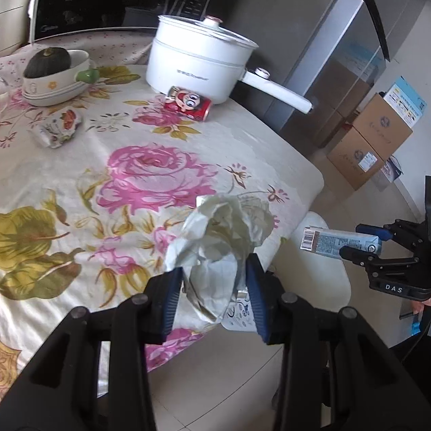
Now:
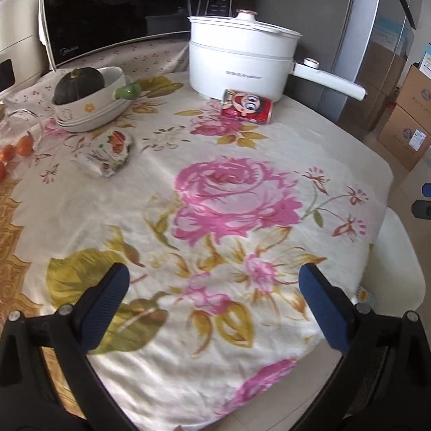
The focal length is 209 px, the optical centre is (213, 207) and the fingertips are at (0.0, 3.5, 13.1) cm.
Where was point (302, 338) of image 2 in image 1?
[199, 310]
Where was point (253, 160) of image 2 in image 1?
[180, 150]
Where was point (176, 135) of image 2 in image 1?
[119, 120]
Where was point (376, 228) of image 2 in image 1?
[292, 225]
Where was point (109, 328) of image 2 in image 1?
[33, 276]
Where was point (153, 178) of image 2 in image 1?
[91, 154]
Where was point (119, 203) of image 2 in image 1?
[59, 171]
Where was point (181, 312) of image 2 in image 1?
[93, 267]
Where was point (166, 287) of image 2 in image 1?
[83, 245]
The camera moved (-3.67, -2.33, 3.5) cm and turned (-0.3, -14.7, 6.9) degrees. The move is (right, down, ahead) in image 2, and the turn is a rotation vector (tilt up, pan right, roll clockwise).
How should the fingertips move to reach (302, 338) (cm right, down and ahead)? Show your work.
Same point in image 1: (199, 310)
Lens distortion: too large to triangulate
Depth ~ 16.3 cm
Right of the camera ~ 8.8 cm
Down from the camera ~ 12.9 cm
Offset = (right, down, depth) - fingertips = (8.8, 12.9, 16.3) - (0.0, 3.5, 13.1) = (8.8, 9.4, 3.2) cm
If I closed now, would that point be between the fingertips? no
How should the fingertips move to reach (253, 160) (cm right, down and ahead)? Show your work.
Same point in image 1: (180, 150)
Lens distortion: too large to triangulate
Depth ~ 28.9 cm
Right of the camera ~ 5.7 cm
Down from the camera ~ -6.6 cm
Offset = (right, down, depth) - fingertips = (5.7, -6.6, 28.9) - (0.0, 3.5, 13.1) = (5.7, -10.1, 15.8) cm
If I closed now, would that point be between the fingertips? no
